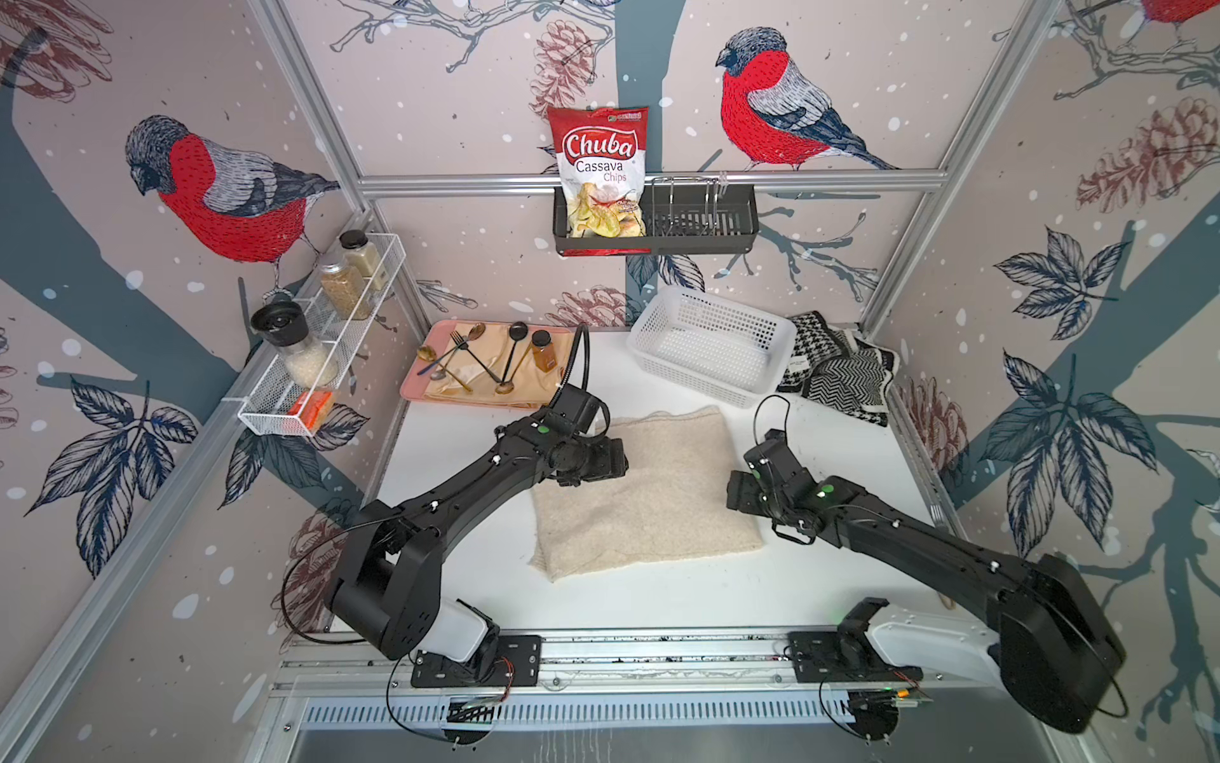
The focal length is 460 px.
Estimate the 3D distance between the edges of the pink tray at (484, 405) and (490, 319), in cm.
24.7
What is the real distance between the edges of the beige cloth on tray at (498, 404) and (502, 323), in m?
0.239
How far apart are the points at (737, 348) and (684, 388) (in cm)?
20.5
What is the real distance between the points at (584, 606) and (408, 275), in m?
0.852
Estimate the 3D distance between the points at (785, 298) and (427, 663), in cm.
110.7
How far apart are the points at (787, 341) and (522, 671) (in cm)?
84.1
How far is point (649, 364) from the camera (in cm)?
107.9
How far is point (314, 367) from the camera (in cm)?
69.0
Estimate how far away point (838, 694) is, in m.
0.719
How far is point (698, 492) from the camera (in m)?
0.920
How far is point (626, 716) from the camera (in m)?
0.703
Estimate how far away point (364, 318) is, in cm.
81.9
